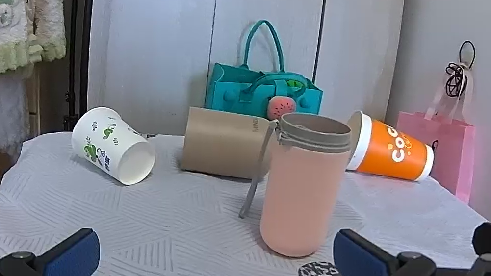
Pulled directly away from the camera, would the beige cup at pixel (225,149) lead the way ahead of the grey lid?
yes
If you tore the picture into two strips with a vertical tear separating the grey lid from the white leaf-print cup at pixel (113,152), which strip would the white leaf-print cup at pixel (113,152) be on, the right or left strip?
left
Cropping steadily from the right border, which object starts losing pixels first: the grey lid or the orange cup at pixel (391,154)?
the orange cup
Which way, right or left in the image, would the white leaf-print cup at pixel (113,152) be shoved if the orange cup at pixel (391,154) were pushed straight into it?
left
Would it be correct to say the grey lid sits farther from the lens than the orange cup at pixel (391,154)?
no
